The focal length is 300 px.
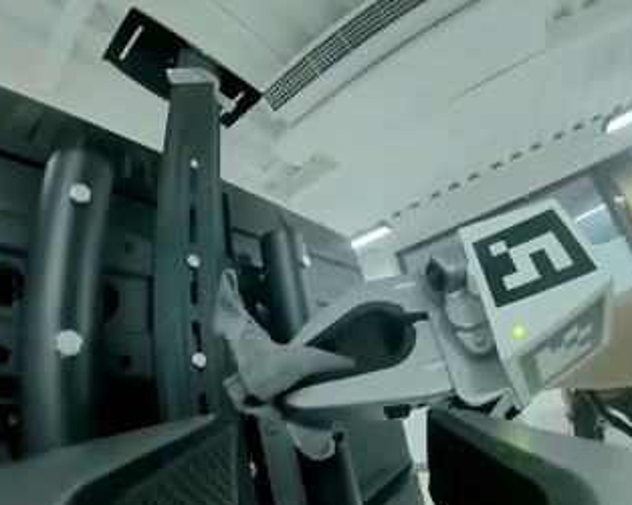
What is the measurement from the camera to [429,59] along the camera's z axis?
1.337m

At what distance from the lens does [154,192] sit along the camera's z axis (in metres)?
0.387

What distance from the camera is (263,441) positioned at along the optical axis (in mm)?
306

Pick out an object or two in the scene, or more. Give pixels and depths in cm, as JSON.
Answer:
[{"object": "cloth", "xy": [255, 356], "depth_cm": 16.3}]

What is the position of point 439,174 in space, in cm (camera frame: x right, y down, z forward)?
(128.2, -82.8, 301.7)

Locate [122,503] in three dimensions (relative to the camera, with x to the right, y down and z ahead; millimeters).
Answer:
(-36, 44, 40)

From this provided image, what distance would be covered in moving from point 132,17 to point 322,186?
233.0 centimetres

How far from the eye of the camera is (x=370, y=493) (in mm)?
440

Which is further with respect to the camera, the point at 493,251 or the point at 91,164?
the point at 91,164

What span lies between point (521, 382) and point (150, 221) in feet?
1.332

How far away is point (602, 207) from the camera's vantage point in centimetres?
264.2

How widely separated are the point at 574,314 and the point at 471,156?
3.202 meters

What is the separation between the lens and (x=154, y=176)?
0.406 m

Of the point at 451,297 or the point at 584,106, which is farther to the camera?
the point at 584,106

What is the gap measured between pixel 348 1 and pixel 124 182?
60.94 inches

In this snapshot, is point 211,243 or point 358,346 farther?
point 211,243

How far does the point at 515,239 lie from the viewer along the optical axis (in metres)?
0.151

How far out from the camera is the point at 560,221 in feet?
0.454
